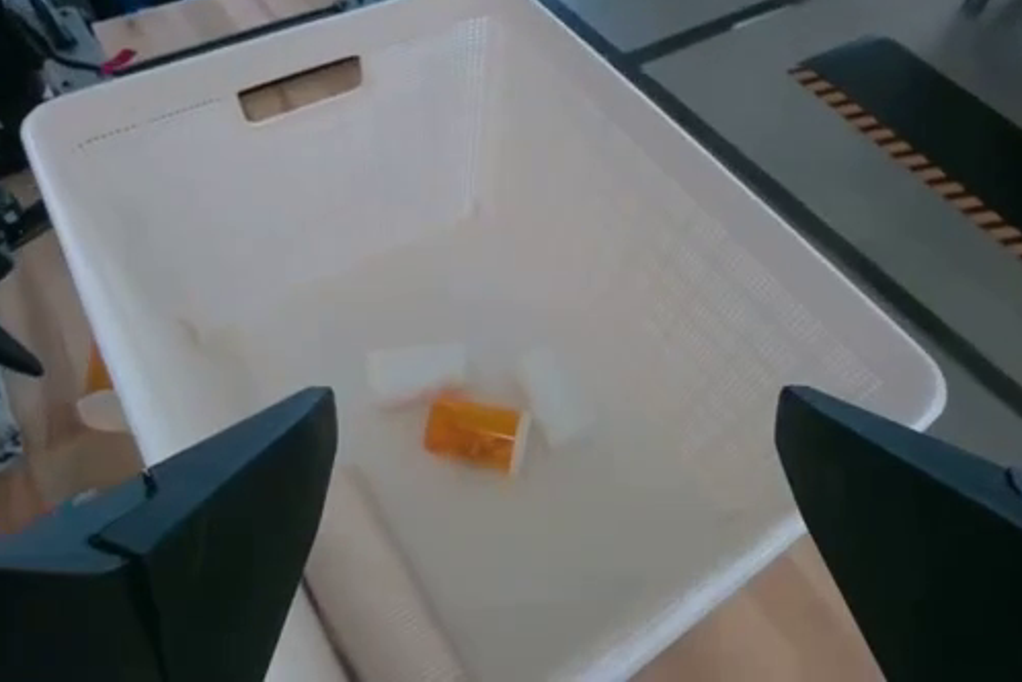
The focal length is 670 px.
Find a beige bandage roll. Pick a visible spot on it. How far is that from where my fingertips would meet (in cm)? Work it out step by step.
Where the fingertips would meet: at (576, 425), depth ≈ 10.9 cm
Beige bandage roll: at (380, 623), depth ≈ 37.8 cm
Forward = object depth − fingertip depth = 37.8 − 10.9 = 26.9 cm
Right of the fingertips ≈ -8.5 cm
Down from the fingertips ≈ 15.9 cm
Straight-line distance = √(forward² + right² + down²) = √(26.9² + (-8.5)² + 15.9²) = 32.4 cm
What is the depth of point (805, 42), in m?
2.11
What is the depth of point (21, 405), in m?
0.48
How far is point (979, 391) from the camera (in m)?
1.45
